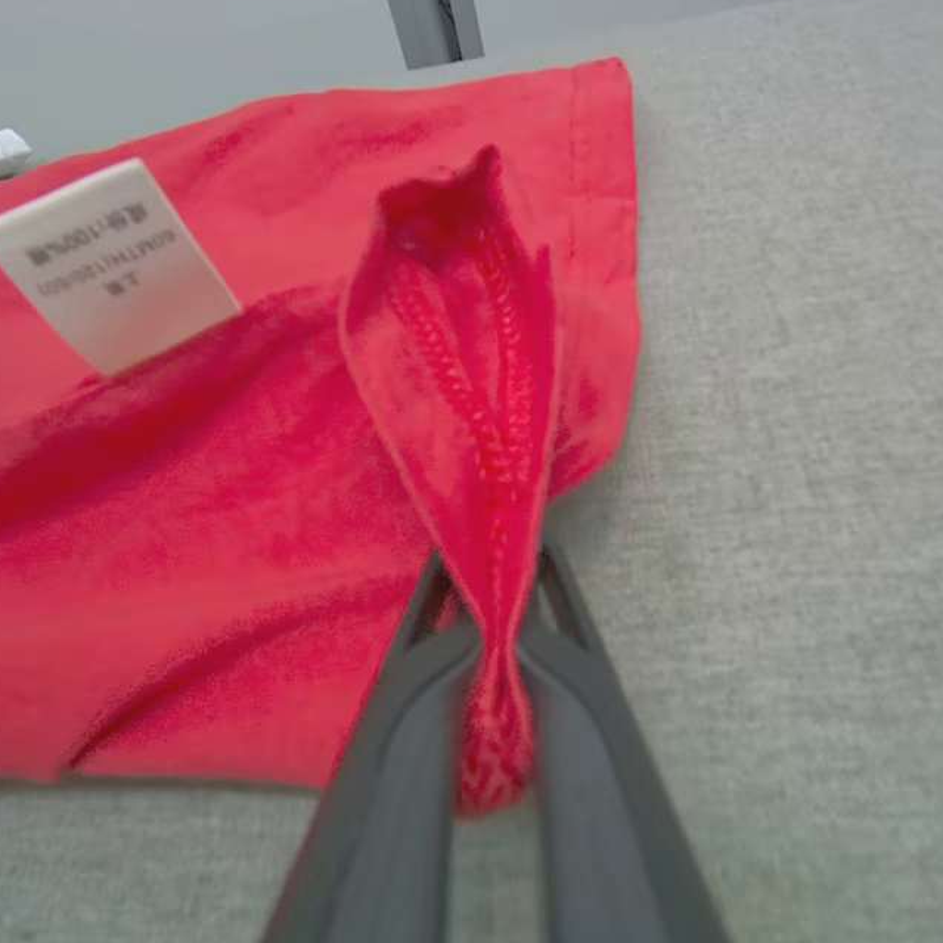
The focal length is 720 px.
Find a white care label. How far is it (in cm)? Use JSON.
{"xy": [99, 254], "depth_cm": 13.7}
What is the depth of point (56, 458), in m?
0.149
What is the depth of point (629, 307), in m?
0.155
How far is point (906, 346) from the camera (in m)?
0.141
